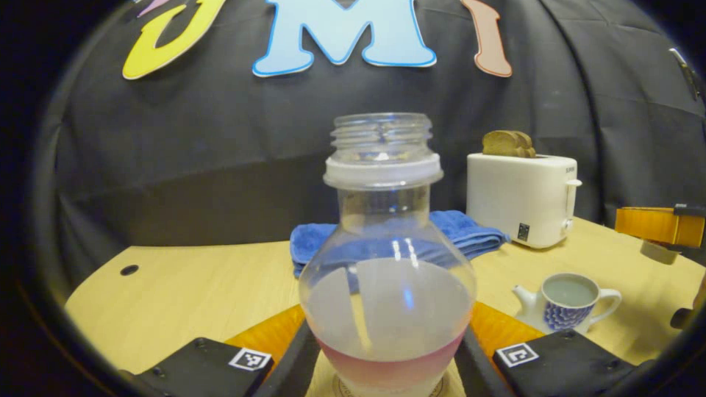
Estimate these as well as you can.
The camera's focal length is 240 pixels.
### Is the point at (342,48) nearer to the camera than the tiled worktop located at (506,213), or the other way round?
Tiled worktop not visible

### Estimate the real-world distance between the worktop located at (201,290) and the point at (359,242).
Approximately 36.6 centimetres

